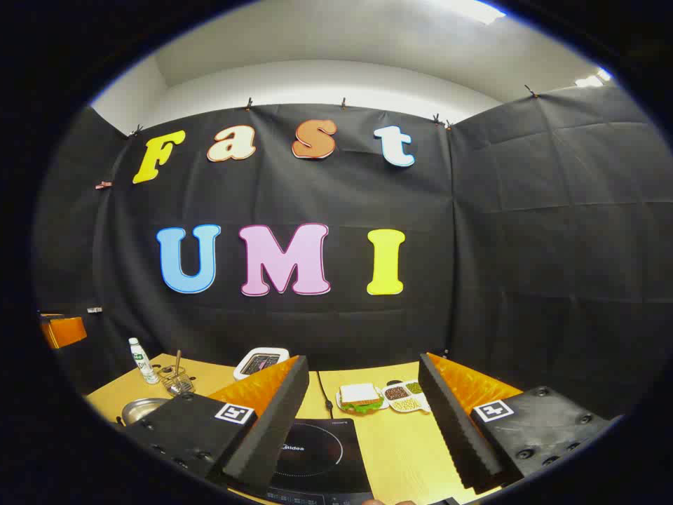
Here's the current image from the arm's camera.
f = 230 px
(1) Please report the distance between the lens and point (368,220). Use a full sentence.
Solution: From the viewpoint of this photo, point (368,220) is 102.0 cm away.
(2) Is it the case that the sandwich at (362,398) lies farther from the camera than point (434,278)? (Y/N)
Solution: N
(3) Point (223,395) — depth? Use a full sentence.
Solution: The image puts point (223,395) at a depth of 8.1 cm.
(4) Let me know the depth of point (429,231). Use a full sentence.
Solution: The camera sees point (429,231) at a depth of 107.5 cm.
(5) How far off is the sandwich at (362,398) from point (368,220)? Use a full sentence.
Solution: Taking depth into account, point (368,220) and the sandwich at (362,398) are 81.5 cm apart.
